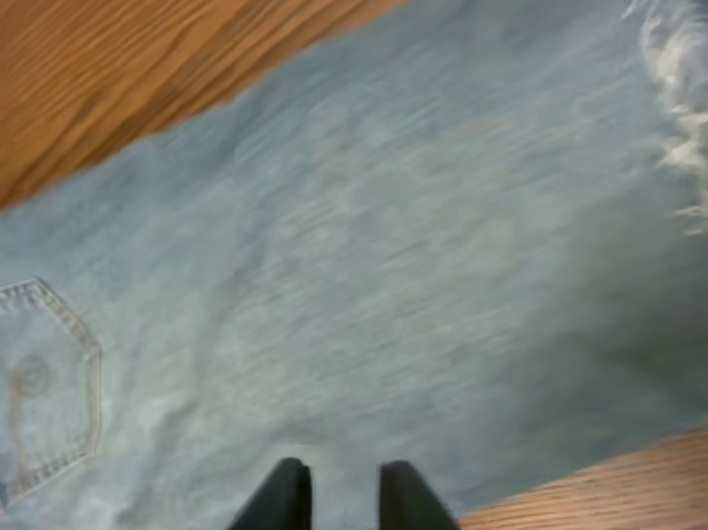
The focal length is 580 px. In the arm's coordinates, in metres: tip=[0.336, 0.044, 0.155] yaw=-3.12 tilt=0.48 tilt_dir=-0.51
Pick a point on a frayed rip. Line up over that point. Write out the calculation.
Frayed rip: pixel (694, 70)
Going straight down, the gripper lands at: (502, 295)
Error right in the picture ≈ 0.061 m
Error up in the picture ≈ 0.087 m
Picture right, in the arm's axes = (cos(yaw), sin(yaw)) = (cos(-3.12), sin(-3.12)) = (-1.000, -0.022)
Picture up, in the arm's axes = (-sin(yaw), cos(yaw)) = (0.022, -1.000)
Move = error right × picture right + error up × picture up = 0.061 × (-1.000, -0.022) + 0.087 × (0.022, -1.000) = (-0.059, -0.088) m
New position = tip + move = (0.336, 0.044) + (-0.059, -0.088) = (0.277, -0.044) m
Distance to move = √((-0.059)² + (-0.088)²) = 0.106 m
Lined up before moving (within 0.02 m)? 0.106 ≥ 0.02, so no
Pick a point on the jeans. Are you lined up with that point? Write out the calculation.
Jeans: pixel (366, 245)
Going straight down, the gripper lands at: (502, 295)
Error right in the picture ≈ -0.062 m
Error up in the picture ≈ 0.017 m
Picture right, in the arm's axes = (cos(yaw), sin(yaw)) = (cos(-3.12), sin(-3.12)) = (-1.000, -0.022)
Picture up, in the arm's axes = (-sin(yaw), cos(yaw)) = (0.022, -1.000)
Move = error right × picture right + error up × picture up = -0.062 × (-1.000, -0.022) + 0.017 × (0.022, -1.000) = (0.062, -0.016) m
New position = tip + move = (0.336, 0.044) + (0.062, -0.016) = (0.398, 0.028) m
Distance to move = √(0.062² + (-0.016)²) = 0.064 m
Lined up (within 0.02 m)? 0.064 ≥ 0.02, so no
